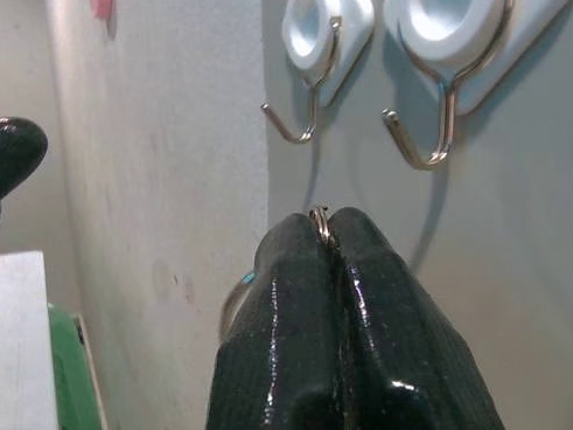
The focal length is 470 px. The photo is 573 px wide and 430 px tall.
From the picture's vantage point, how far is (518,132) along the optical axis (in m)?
0.111

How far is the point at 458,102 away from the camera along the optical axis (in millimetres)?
117

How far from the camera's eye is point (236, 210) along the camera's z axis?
0.289 m

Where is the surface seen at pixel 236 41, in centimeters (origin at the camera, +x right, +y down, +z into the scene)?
(-2.7, -9.1, 24.6)

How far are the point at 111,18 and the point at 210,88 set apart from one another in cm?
34.3

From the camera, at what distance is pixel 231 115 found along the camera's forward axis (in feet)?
0.882

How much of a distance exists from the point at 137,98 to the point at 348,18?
14.90 inches

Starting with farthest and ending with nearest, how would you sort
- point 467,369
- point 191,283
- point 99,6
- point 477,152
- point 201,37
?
point 99,6, point 191,283, point 201,37, point 477,152, point 467,369

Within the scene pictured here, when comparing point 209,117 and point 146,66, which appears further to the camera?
point 146,66

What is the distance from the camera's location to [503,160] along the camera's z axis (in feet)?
0.377

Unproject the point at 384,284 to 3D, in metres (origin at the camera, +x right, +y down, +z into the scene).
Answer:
(0.014, 0.010, 0.069)

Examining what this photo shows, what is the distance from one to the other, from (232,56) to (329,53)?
113mm

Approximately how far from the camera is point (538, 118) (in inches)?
4.21

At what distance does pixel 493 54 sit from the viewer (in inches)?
4.08

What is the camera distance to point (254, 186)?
25.8cm

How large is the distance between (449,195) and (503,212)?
0.017 metres

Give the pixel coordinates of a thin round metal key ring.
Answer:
(319,221)
